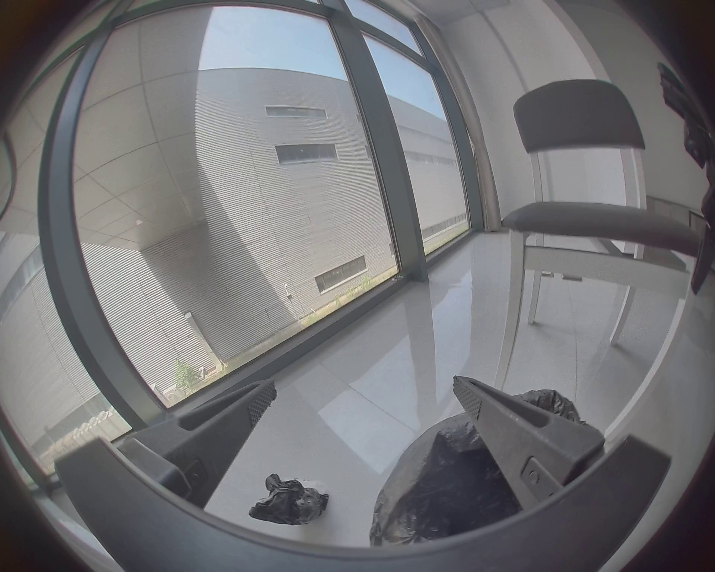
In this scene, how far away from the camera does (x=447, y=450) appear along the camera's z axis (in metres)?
0.155
